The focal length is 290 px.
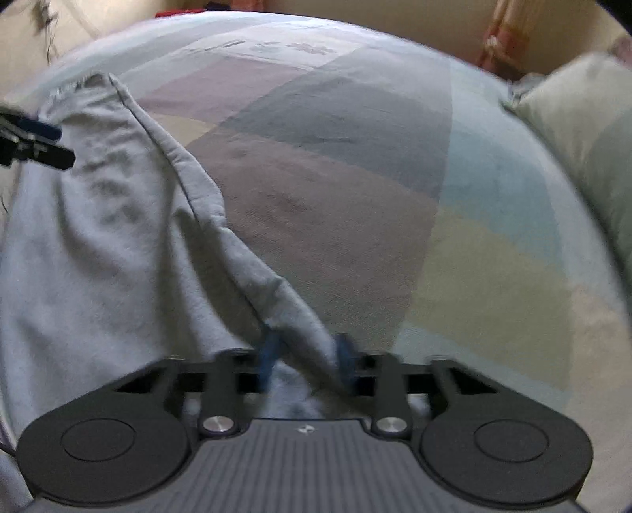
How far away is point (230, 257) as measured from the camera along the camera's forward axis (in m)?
0.168

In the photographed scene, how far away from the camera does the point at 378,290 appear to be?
0.642ft

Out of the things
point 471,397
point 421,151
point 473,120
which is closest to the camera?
point 471,397

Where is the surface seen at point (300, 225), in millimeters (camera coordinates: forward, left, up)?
(216, 10, 36)

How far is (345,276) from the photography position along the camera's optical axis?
0.650 ft

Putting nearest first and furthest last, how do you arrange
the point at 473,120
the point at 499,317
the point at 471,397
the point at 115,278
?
1. the point at 471,397
2. the point at 115,278
3. the point at 499,317
4. the point at 473,120

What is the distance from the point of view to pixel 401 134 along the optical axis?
0.323 m

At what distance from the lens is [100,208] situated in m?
0.199

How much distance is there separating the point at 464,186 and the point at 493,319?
0.529 feet

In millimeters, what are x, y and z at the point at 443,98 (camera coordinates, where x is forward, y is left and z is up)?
(457, -253, 339)

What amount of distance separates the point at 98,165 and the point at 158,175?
89 mm

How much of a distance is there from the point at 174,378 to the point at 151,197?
0.189m

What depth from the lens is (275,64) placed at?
421mm

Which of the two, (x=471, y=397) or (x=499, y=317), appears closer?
(x=471, y=397)

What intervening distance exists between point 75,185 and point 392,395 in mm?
317

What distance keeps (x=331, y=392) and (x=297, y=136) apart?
0.819 feet

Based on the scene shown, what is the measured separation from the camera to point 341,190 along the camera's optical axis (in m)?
0.245

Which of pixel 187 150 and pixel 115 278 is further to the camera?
pixel 187 150

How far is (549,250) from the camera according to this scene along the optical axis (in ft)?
0.845

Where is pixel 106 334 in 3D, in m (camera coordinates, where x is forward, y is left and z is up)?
(0.149, 0.131, -0.039)

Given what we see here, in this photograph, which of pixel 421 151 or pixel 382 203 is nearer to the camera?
pixel 382 203

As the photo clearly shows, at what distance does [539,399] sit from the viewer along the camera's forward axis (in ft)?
0.532

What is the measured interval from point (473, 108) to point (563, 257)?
1.266 ft
